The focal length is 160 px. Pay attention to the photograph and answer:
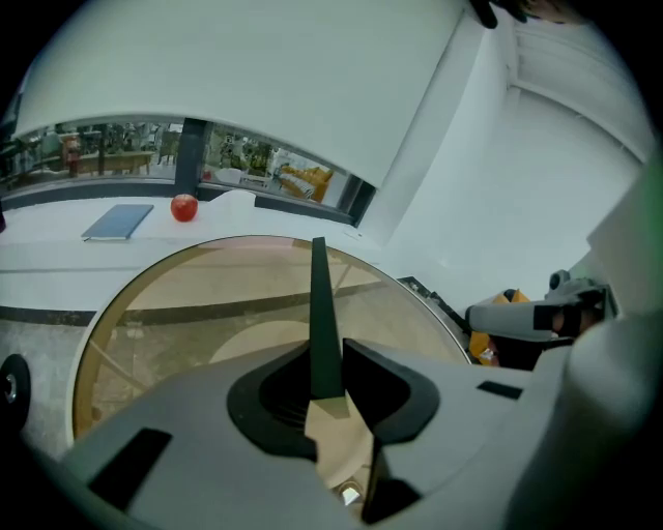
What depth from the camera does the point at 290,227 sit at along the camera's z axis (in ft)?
1.953

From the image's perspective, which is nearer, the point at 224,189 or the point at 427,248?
the point at 224,189

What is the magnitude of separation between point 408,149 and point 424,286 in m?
1.342

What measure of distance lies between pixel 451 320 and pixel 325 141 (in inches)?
73.00

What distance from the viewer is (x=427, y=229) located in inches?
40.94

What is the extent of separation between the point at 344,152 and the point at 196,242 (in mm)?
633

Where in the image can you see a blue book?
(118, 219)

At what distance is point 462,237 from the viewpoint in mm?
1280

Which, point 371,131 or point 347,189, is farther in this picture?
point 347,189

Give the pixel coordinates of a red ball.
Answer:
[184,208]

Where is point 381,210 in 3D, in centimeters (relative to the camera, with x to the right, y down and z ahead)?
(29.2, -32.2, 85.5)

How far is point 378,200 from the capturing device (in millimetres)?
865

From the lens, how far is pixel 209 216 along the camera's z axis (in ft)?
1.229

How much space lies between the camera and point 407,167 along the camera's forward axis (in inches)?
27.80

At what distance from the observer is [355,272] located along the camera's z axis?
0.408m

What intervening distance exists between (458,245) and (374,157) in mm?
1292

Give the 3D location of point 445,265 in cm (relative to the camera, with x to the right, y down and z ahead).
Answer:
(119.7, -0.6, 142.5)

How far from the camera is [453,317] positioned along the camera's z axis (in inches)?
54.34

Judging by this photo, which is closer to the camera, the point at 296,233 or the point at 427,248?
the point at 296,233
